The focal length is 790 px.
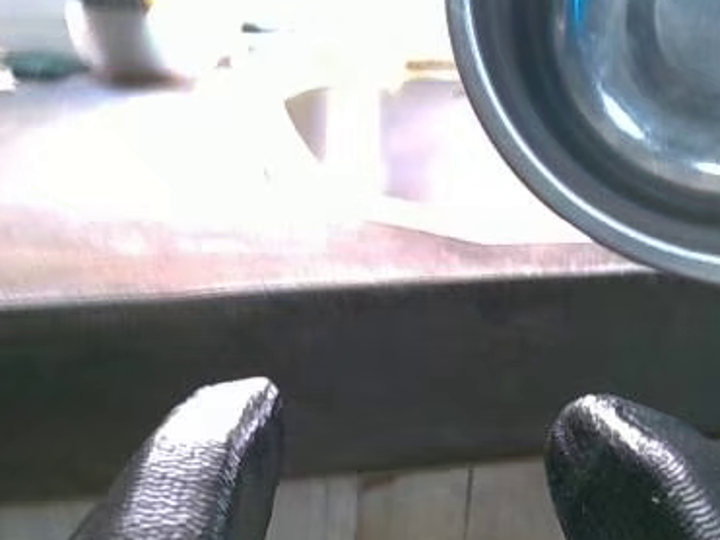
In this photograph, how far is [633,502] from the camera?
77mm

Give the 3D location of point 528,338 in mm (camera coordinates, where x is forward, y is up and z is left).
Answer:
(306, -27, -65)

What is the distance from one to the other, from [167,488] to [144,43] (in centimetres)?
67.4

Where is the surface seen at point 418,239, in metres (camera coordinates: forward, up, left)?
(0.341, 0.012, -0.025)

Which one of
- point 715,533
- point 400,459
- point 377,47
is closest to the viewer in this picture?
point 715,533

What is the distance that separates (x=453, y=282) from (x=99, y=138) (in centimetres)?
30.7

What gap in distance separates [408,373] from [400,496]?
0.243 feet

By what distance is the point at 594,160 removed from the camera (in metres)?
0.188

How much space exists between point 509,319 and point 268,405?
0.221 metres

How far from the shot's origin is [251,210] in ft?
1.235

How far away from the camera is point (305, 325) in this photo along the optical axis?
28.8 centimetres

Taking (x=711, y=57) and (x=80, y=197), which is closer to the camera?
(x=711, y=57)

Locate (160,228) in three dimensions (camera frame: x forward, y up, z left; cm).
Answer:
(34.9, 1.8, 8.8)

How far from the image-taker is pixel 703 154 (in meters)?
0.193

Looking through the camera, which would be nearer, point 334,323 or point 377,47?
point 334,323

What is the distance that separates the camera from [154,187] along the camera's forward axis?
0.408 m

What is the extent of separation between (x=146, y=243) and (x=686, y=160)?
21.7 cm

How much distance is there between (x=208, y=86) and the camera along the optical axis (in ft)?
2.277

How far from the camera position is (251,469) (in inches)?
3.08

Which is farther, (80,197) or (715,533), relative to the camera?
(80,197)

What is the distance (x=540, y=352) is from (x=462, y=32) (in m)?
0.163

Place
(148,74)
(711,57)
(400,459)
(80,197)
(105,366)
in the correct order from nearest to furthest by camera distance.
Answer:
1. (711,57)
2. (105,366)
3. (400,459)
4. (80,197)
5. (148,74)

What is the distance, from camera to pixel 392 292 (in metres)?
0.292
